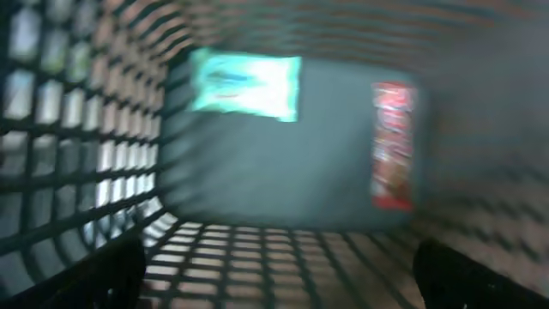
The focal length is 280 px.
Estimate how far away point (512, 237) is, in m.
0.281
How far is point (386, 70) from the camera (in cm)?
39.5
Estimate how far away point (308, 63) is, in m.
0.383
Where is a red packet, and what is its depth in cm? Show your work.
Location: (391, 190)
Endpoints: (391, 208), (392, 82)
Size in pixels = √((392 − 391)² + (208 − 82)²) = 126 px
True size ≈ 18.0 cm
Depth = focal length × true size / size in pixels = 280 × 18.0 / 126 = 40.0 cm
